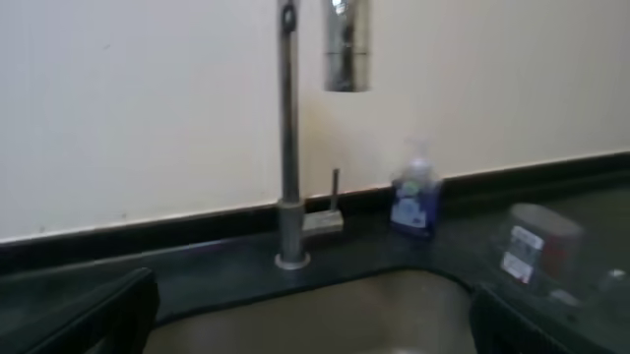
### what is the distance from camera to the point at x=213, y=164 minus the distance to the point at x=121, y=74
2.8 inches.

### what is the distance from camera to the point at x=307, y=18 minus the distance to the point at x=97, y=310
14.3 inches.

### The point at x=213, y=164 and the point at x=351, y=334: distance?
12.3 inches.

### From where this photo was taken, how far away is the point at x=314, y=216?
16.9 inches.

### Give the depth of the point at x=23, y=111 relative to the camera.
14.8 inches.

